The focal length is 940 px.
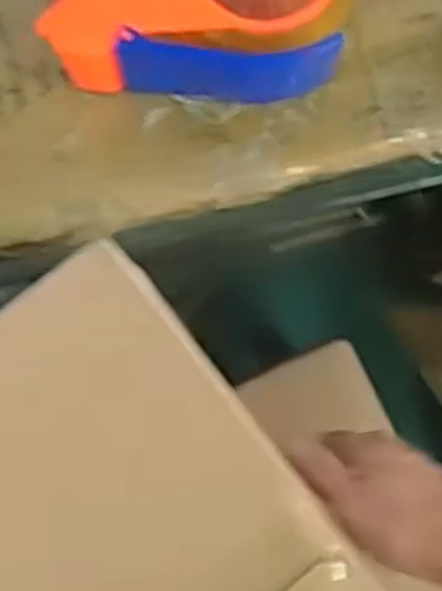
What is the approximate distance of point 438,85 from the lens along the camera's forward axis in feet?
1.698

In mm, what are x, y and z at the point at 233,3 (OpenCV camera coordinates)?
(7, -162, 518)

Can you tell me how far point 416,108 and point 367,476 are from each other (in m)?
0.206

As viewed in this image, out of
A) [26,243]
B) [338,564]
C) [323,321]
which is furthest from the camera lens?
[323,321]

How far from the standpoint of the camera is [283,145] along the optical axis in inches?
20.29

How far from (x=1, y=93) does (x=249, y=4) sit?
145 mm

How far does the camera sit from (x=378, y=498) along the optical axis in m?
0.518

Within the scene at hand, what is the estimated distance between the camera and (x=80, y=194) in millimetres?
511

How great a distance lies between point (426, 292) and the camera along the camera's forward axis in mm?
1325

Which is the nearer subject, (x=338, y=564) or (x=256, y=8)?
(x=338, y=564)

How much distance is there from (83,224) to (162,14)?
0.391 ft

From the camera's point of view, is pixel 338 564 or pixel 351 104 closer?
pixel 338 564

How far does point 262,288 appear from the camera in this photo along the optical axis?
1275mm

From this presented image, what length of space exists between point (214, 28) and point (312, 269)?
78.7cm

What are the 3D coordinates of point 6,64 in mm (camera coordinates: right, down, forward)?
(-119, -129, 522)

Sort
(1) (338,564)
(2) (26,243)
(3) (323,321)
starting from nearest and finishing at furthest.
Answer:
1. (1) (338,564)
2. (2) (26,243)
3. (3) (323,321)

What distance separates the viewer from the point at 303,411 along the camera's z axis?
2.268ft

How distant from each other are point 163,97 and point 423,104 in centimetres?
14.3

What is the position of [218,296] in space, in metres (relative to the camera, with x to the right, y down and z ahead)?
(-0.003, 0.000, 1.289)

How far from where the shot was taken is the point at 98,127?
1.688ft

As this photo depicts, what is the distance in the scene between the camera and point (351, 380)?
2.259 feet

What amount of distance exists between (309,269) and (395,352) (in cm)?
17.0
